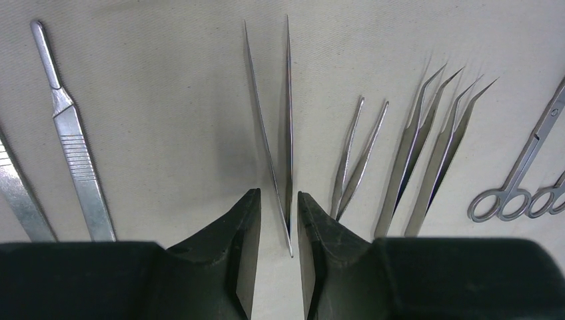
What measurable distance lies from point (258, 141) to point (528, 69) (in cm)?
15.8

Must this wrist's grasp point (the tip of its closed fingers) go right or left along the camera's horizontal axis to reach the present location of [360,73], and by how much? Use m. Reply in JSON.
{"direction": "right", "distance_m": 0.040}

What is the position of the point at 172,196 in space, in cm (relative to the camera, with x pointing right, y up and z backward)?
(-5.5, -1.7, -14.3)

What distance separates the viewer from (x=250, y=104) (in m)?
0.131

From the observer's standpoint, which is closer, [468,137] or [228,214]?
[228,214]

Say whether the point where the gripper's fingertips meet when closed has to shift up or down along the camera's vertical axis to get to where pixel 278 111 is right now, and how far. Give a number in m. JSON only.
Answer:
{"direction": "up", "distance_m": 0.042}

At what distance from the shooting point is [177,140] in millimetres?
131

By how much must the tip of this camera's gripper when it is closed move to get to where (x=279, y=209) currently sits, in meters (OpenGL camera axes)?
(0.001, -0.009, -0.015)

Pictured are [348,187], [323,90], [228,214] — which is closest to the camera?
[228,214]

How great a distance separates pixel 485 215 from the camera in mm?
219

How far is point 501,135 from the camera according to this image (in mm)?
181

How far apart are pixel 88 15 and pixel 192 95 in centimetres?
4.4

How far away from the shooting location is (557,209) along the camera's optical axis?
23.9cm

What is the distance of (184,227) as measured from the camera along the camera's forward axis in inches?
6.08

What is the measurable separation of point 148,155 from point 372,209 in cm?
13.4

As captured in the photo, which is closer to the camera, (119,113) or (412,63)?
(119,113)

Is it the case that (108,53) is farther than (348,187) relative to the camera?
No

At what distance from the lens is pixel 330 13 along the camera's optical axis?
0.121m

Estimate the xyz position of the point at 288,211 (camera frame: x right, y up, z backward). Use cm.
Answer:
(0.4, -2.9, -16.7)

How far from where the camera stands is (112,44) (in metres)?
0.107

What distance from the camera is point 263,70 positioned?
125mm

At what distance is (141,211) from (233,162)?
52 mm

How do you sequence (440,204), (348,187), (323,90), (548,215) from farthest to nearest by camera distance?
(548,215) → (440,204) → (348,187) → (323,90)

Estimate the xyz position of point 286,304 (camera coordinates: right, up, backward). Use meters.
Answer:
(0.003, -0.104, -0.209)

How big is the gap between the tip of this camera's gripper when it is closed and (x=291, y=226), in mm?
33

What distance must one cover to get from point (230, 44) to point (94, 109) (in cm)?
6.2

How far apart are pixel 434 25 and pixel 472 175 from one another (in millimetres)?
110
